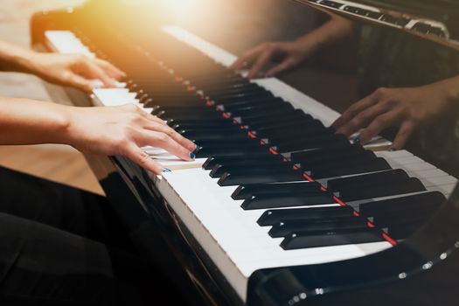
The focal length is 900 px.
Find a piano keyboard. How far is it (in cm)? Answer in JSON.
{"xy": [266, 163], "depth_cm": 154.9}
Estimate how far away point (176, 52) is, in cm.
221.0
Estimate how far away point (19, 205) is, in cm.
186.5
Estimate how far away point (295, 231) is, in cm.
132.1
